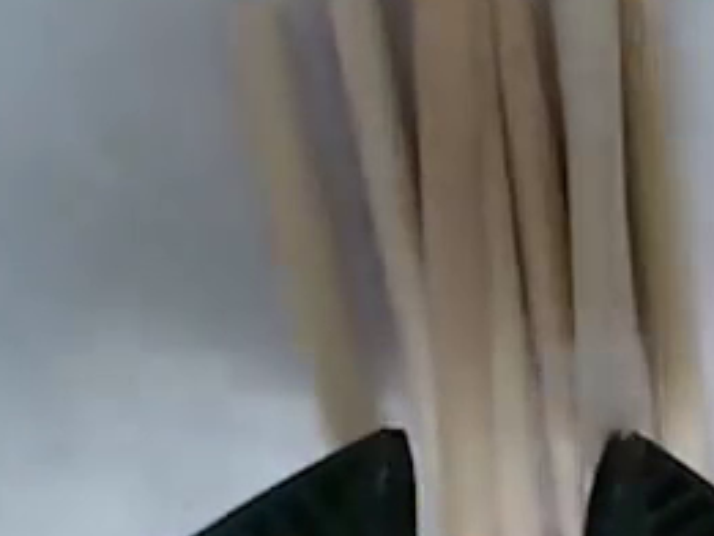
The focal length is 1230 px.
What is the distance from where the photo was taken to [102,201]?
13.6 cm

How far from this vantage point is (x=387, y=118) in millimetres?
135

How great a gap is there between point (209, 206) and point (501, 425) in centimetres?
4.1

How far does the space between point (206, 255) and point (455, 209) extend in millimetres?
28

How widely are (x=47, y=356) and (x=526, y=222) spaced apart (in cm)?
5.4

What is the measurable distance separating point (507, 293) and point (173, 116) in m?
0.041

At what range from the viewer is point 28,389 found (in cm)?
13.8

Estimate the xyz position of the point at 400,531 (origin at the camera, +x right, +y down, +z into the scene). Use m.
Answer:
(0.005, 0.027, 0.126)

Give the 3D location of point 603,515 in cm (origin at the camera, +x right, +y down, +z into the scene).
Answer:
(2.4, 2.4, 11.8)

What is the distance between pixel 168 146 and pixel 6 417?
0.034m

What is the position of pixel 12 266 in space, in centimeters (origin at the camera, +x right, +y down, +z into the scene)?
(-3.7, 0.0, 13.6)

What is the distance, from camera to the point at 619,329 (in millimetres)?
140

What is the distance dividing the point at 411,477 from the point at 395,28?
0.049 m

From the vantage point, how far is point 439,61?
0.135 m

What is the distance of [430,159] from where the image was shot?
0.136m

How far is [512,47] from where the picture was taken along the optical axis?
0.135m

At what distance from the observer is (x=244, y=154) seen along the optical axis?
0.136m

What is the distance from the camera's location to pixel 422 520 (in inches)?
5.63
